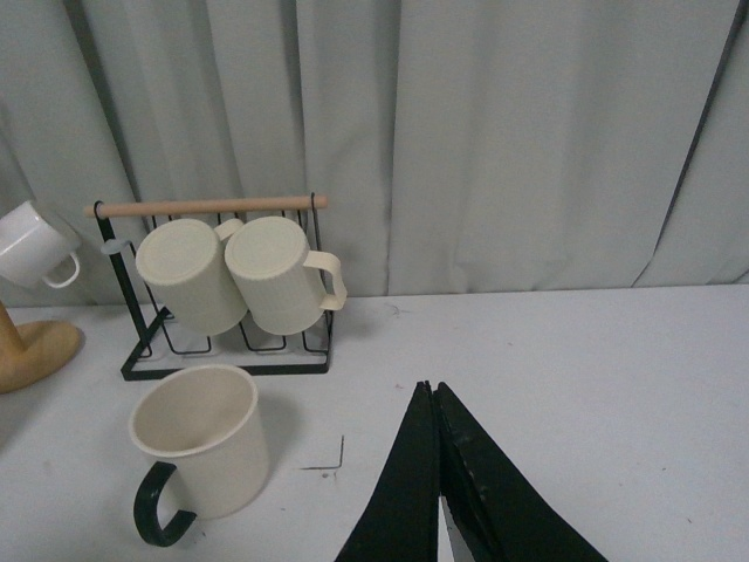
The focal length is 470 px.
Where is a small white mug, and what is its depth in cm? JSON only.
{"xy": [38, 240], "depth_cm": 47.8}
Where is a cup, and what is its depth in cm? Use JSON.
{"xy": [196, 424], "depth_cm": 40.7}
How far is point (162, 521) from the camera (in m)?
0.344
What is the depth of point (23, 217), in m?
0.477
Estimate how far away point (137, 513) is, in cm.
30.0
